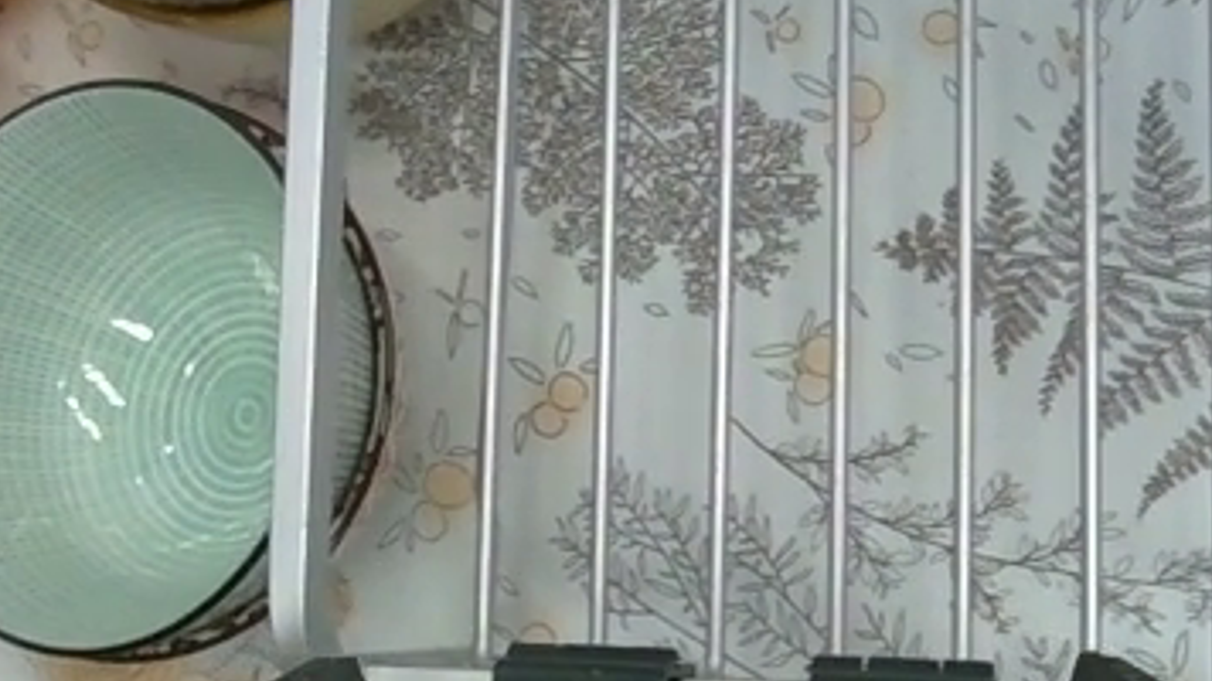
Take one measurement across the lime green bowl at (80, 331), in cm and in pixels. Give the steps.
Physical size ~ 11.3 cm
Edges: (69, 654), (83, 85)
Size in pixels = sqrt((83 - 69)**2 + (654 - 85)**2) = 569 px
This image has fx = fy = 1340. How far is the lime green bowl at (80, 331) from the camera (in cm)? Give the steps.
Distance from the camera = focal length * physical size / size in pixels = 1340 * 11.3 / 569 = 26.6 cm
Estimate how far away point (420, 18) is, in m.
0.328
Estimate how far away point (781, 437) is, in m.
0.306
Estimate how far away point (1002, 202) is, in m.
0.300
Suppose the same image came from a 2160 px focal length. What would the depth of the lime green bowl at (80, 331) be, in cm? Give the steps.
Distance from the camera = focal length * physical size / size in pixels = 2160 * 11.3 / 569 = 42.9 cm
